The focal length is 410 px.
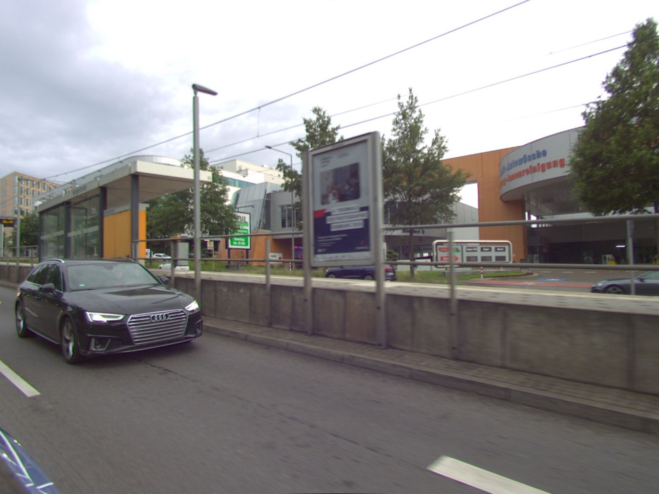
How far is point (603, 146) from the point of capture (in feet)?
69.0

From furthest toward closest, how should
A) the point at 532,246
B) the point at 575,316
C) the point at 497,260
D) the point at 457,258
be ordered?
the point at 532,246 → the point at 457,258 → the point at 497,260 → the point at 575,316

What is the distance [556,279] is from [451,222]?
29.7 m

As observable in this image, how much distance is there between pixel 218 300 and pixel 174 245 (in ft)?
7.02

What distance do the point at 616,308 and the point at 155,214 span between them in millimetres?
47733

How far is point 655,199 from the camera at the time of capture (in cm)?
2029

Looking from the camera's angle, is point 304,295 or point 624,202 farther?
point 624,202

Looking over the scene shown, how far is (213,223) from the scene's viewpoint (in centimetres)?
4833

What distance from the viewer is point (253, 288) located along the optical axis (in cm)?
775

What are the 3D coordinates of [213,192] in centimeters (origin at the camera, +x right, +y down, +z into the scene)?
(-1399, -637, 4991)

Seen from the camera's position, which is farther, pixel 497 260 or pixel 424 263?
pixel 424 263

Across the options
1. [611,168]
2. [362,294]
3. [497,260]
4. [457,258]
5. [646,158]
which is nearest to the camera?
[497,260]

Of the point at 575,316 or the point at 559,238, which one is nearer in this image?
the point at 575,316

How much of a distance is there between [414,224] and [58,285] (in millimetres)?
7028

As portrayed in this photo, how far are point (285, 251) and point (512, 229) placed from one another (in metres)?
34.2

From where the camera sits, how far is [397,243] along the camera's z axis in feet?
236

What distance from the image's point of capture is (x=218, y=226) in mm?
47286

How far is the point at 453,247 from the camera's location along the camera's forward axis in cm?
500

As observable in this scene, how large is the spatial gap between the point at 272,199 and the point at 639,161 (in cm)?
4773

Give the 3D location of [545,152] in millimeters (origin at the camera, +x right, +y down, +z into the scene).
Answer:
(24500, -10365, 46161)

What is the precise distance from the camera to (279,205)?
60.2 m

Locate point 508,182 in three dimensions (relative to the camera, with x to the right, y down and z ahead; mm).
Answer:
(23059, -8037, 52614)

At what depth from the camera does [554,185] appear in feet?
164
